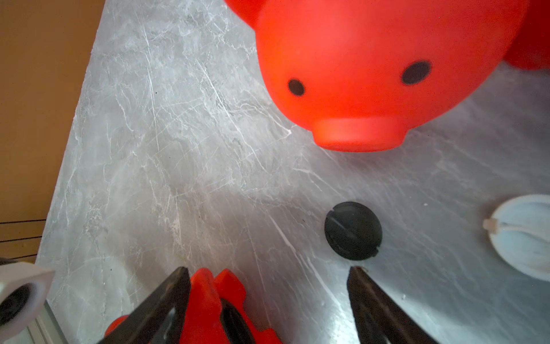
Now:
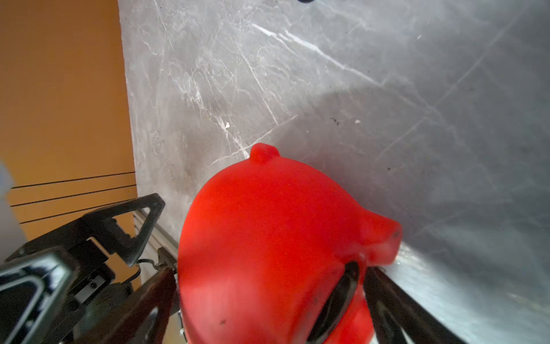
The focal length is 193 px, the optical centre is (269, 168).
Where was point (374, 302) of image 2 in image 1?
on the gripper
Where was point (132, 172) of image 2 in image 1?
[39, 222]
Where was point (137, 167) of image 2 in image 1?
[49, 225]
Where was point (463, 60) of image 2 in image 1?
out of view
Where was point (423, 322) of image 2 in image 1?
on the gripper
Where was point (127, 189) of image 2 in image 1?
[20, 244]
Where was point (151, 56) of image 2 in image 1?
[123, 126]
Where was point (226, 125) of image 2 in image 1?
hidden
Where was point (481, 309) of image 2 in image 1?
out of view
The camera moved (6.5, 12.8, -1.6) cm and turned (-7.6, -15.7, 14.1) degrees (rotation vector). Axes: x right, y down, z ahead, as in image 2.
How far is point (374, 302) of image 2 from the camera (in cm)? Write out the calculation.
In image 1: it moves with the camera, so can't triangulate
Depth ≈ 8.7 cm
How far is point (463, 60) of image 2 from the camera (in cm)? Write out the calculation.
In image 1: out of view, so can't triangulate
Depth ≈ 8.8 cm
